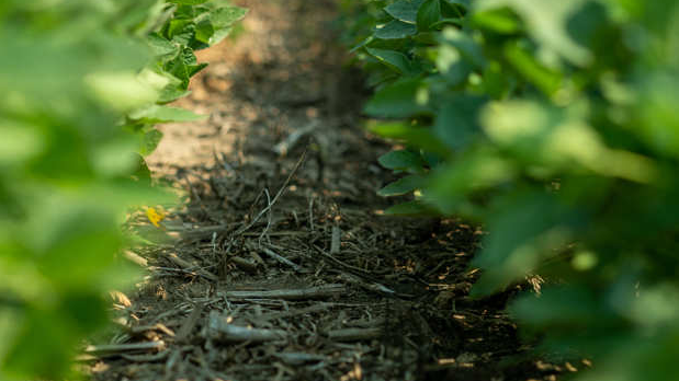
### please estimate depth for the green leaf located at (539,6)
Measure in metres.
About 0.563 meters

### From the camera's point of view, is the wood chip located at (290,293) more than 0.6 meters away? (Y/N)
Y

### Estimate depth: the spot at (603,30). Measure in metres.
About 0.568 meters

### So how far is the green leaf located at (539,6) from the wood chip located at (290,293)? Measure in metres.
About 0.445 meters

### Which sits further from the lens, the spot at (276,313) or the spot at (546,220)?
The spot at (276,313)

